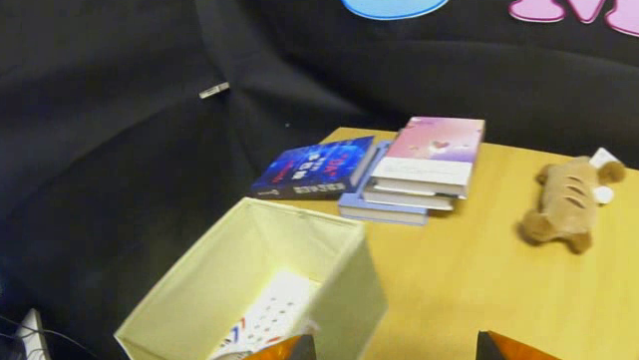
> The open storage box at pixel <339, 300> is how far from the camera? Use meters.
That's 0.290 metres.
> How far off is point <146, 312> from whoever took this picture? Use meters.
Estimated at 0.317 metres.
> which is nearer, the wooden table at pixel <449, 311> or point <558, 131>
The wooden table at pixel <449, 311>.
> From where this photo was taken, how far away is point <248, 209>? Use meters.
Somewhere near 0.442 metres.
> Camera-to-plush toy range? Use meters.
The camera is 0.381 metres from the plush toy.
